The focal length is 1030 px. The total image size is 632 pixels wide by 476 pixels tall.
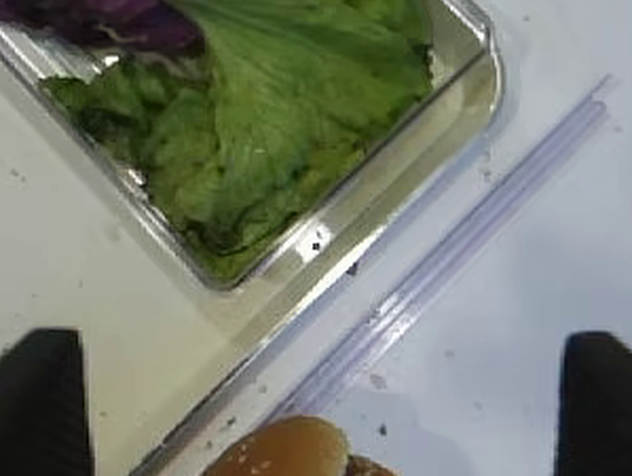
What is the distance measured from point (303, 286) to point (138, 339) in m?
0.063

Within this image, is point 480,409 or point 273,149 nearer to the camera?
point 273,149

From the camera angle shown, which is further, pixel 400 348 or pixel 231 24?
pixel 400 348

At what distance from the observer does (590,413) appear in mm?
107

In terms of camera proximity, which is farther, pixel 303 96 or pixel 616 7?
pixel 616 7

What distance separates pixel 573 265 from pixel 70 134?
0.198m

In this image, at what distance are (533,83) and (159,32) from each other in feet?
0.491

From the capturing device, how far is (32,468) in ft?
0.335

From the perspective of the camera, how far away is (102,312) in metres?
0.381

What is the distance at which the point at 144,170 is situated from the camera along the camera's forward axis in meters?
0.374

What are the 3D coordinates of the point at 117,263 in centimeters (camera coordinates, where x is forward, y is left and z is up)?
(38.3, 7.3, -0.9)

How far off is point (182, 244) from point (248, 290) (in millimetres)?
31

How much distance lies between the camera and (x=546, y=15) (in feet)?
1.341

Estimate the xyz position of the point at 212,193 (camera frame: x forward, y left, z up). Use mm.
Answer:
(355, 36, 15)

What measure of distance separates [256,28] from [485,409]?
0.536 feet

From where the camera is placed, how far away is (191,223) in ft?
1.189

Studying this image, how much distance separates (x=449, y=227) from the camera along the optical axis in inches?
15.60

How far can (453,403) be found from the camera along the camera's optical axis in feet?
1.280

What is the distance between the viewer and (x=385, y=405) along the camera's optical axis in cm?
38.8

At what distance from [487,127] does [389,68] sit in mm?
45

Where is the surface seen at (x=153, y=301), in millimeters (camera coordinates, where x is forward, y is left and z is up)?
(383, 60, -23)
